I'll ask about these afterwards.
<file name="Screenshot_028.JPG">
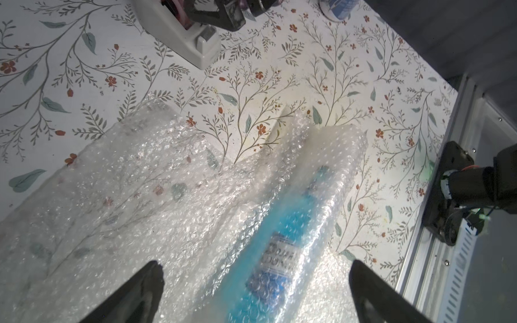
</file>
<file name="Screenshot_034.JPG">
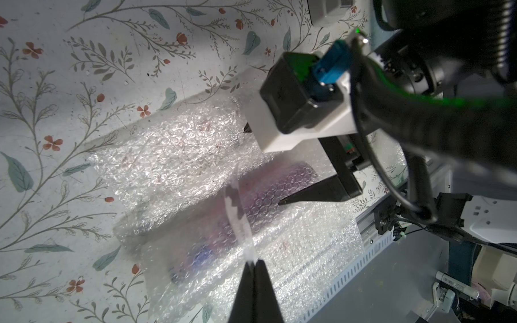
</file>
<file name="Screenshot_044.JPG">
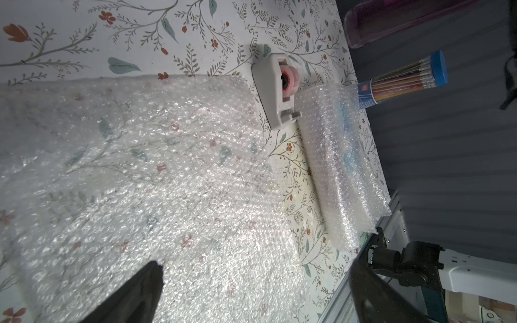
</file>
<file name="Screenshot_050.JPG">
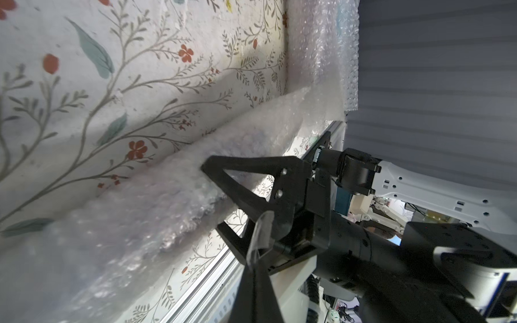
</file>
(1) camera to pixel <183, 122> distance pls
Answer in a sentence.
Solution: Pixel <183, 122> sits about 17.9 centimetres away.
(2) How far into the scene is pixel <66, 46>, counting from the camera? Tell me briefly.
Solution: Estimated at 10.7 centimetres.
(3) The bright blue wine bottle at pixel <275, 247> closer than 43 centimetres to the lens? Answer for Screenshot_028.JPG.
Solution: Yes.
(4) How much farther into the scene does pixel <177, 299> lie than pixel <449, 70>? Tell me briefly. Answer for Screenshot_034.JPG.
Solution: Looks like 5.7 centimetres.
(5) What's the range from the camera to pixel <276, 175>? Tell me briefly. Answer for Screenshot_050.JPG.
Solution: Close to 15.0 centimetres.
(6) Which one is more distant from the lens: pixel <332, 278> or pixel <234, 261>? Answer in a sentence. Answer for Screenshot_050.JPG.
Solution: Pixel <234, 261>, it's more distant.
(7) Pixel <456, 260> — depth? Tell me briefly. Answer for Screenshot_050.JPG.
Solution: Close to 15.4 centimetres.
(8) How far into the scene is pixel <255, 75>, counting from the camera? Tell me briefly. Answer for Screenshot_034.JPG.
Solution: Maybe 26.5 centimetres.
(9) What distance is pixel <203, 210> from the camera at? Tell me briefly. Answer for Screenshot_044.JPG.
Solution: Around 26.1 centimetres.
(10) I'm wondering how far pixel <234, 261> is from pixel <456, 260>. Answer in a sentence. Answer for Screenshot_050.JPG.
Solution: That's roughly 25.8 centimetres.
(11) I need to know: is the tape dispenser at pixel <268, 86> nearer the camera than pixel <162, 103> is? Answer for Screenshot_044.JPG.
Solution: No.
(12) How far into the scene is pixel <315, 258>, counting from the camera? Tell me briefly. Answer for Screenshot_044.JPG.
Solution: Around 39.8 centimetres.
